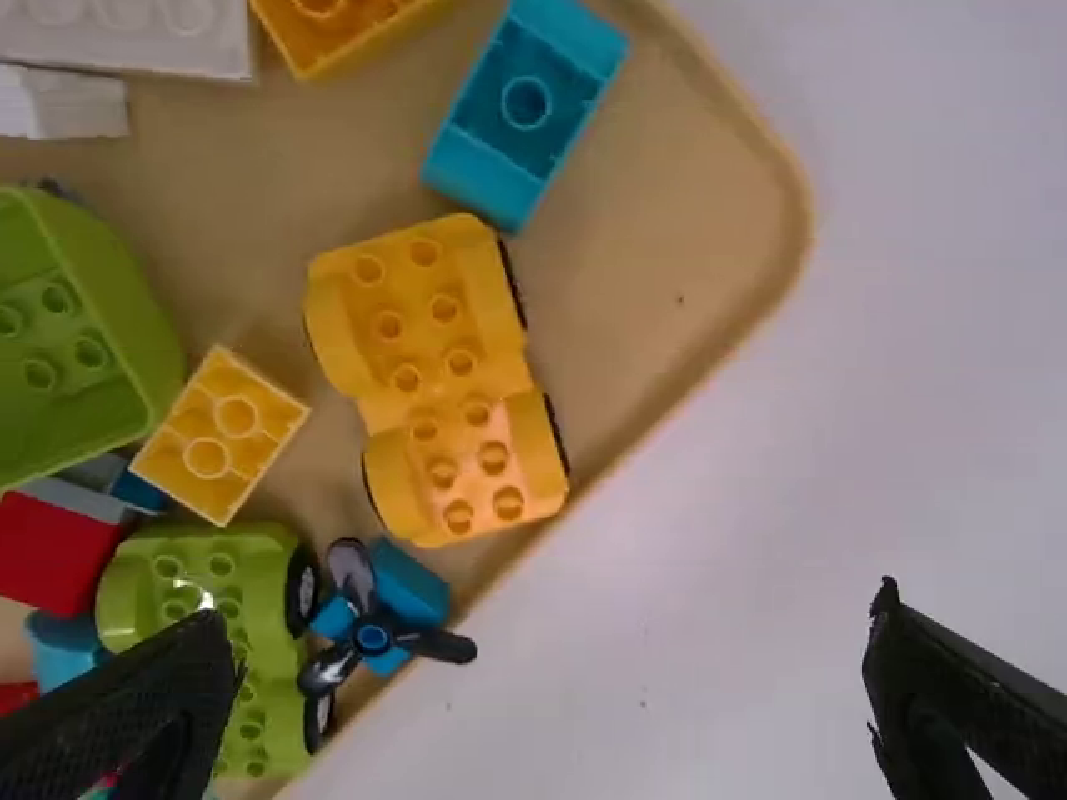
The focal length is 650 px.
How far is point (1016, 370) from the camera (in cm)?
22.8
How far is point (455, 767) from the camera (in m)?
0.263
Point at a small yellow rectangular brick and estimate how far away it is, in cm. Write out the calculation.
Position in the image: (222, 439)
Endpoints: (173, 498), (263, 377)
Apparent size = √((263 − 173)² + (498 − 377)²) = 151 px
Real size ≈ 4.7 cm
Depth = focal length × real size / apparent size = 650 × 4.7 / 151 = 20.2 cm
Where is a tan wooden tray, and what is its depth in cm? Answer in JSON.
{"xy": [799, 219], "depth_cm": 20.3}
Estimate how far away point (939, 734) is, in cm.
8.1
